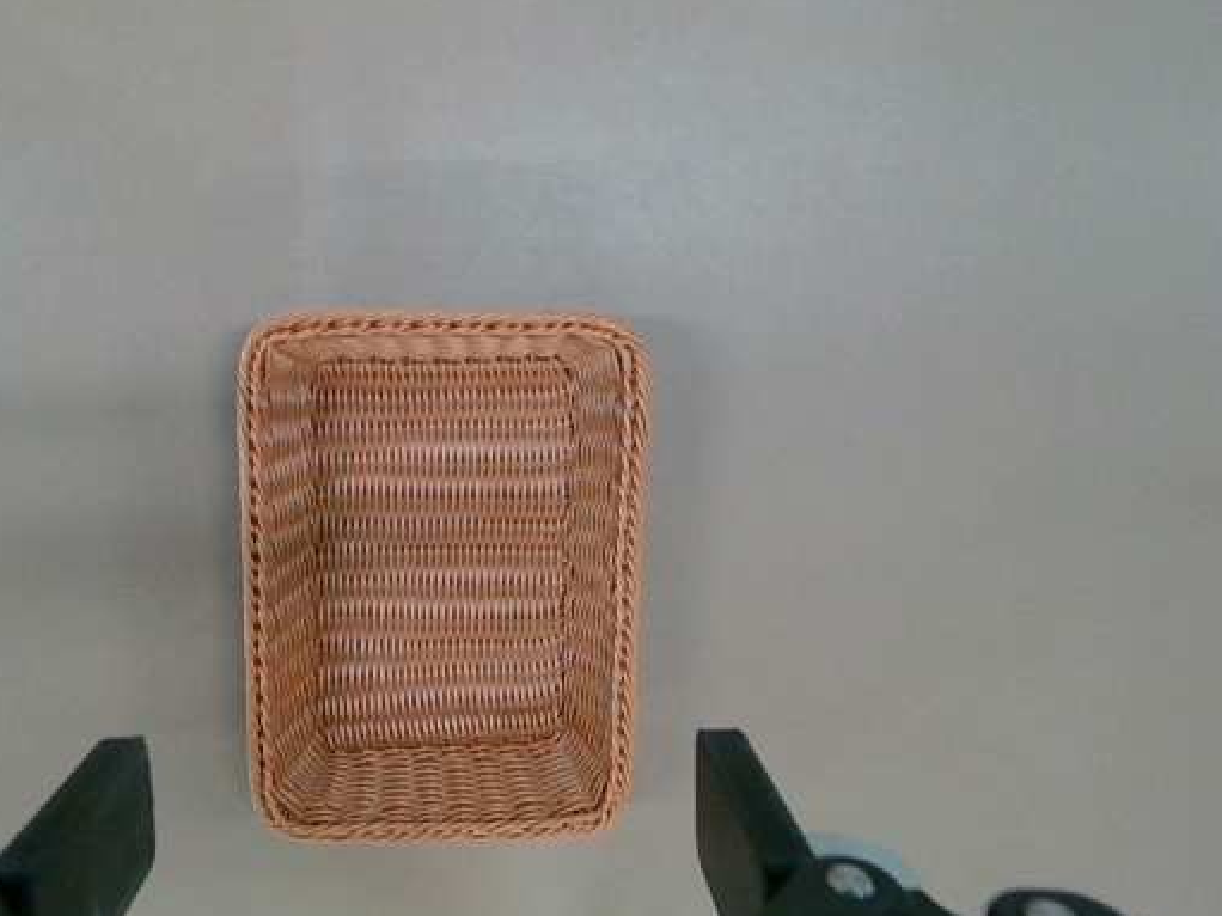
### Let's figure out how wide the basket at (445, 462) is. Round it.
About 24 cm.

